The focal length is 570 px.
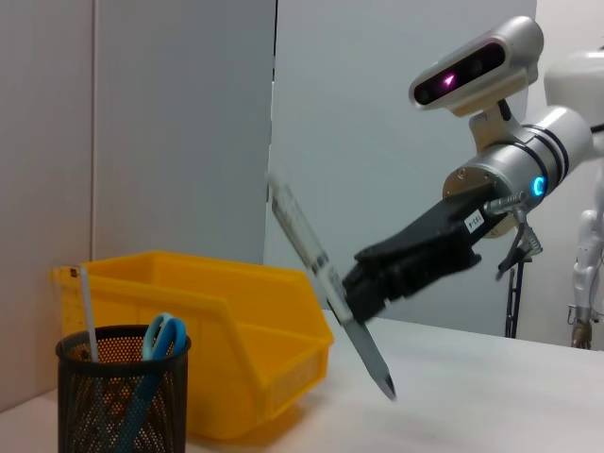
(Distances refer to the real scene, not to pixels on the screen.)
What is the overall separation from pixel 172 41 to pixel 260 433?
1.456 ft

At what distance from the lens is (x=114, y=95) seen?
588 mm

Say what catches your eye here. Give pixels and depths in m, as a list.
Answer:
- yellow bin (226, 330): 0.434 m

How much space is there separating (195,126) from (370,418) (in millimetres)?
415

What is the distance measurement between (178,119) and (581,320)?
78.98 inches

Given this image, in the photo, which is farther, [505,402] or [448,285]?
[448,285]

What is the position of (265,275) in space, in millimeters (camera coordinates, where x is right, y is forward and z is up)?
(-29, 563, -46)

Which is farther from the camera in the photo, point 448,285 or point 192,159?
point 448,285

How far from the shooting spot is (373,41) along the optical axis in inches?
35.42

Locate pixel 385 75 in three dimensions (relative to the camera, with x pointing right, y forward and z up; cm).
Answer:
(14.0, 90.0, 24.0)

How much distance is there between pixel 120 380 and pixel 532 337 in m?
2.474

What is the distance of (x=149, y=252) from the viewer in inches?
24.21

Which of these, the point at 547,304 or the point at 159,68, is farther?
the point at 547,304

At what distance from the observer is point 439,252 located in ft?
1.325

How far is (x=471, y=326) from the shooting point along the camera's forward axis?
923 mm

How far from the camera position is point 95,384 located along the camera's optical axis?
33.4 cm

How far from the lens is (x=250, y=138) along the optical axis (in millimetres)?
876

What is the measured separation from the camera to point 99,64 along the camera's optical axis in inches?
22.25
